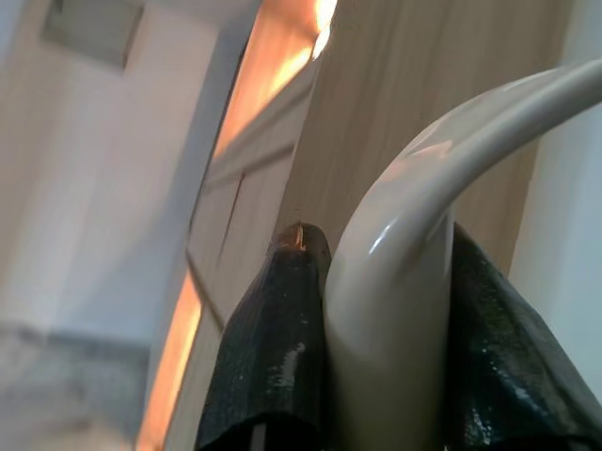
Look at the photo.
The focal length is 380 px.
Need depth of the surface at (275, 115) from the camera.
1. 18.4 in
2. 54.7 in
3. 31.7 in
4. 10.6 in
3.
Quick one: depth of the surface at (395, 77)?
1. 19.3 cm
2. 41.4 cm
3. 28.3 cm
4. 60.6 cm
4.
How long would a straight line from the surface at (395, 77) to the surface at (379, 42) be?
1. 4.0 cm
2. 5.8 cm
2.
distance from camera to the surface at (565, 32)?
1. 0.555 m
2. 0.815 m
2.
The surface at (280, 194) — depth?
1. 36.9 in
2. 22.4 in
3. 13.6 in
2.
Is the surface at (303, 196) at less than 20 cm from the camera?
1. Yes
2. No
2.
